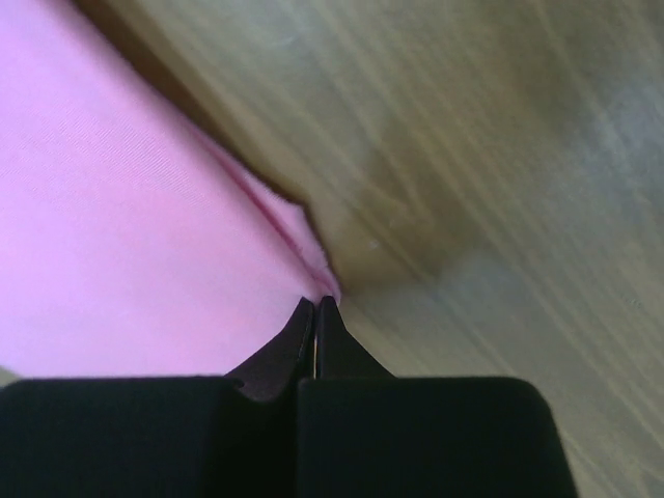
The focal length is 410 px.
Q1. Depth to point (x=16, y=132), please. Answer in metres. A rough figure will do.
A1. approximately 0.15 m

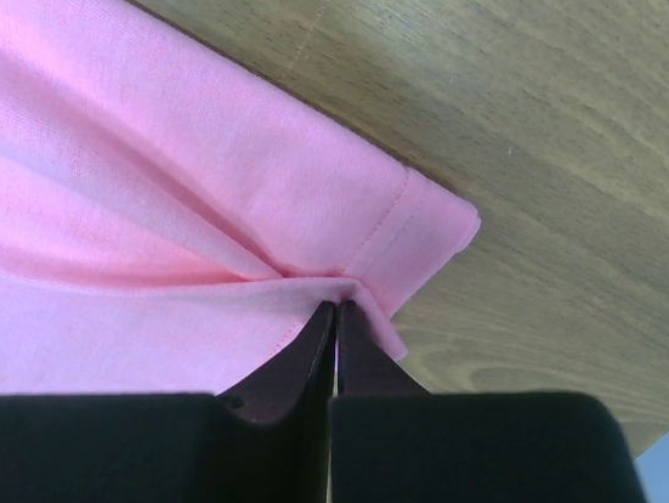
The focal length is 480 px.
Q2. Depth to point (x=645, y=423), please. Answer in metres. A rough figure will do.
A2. approximately 0.20 m

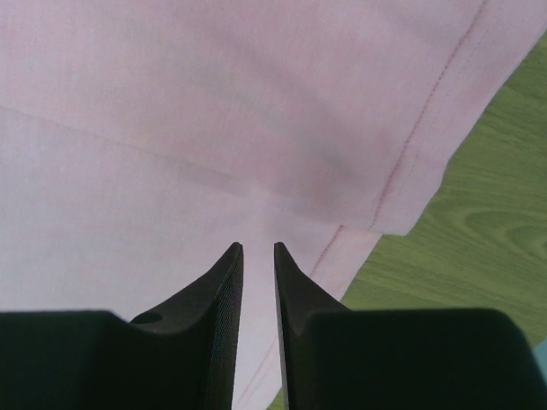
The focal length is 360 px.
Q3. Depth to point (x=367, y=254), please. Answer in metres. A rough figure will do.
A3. approximately 0.19 m

